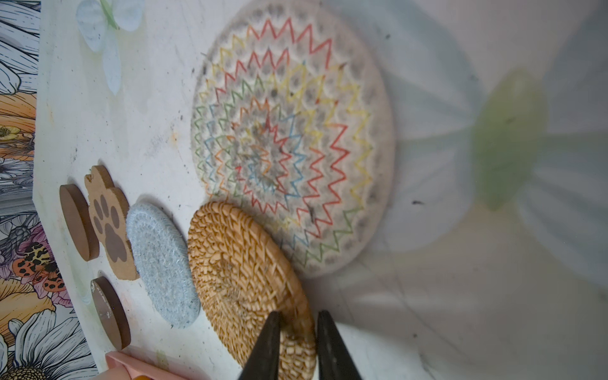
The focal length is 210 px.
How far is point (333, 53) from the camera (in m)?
0.071
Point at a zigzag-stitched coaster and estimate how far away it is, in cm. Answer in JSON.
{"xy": [294, 141], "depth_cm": 8.4}
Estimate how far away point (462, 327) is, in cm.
7.0
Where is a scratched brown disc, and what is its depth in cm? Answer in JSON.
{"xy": [110, 312], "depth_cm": 30.2}
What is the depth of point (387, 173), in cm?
7.2
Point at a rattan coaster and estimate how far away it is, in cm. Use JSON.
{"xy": [248, 284], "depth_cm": 10.8}
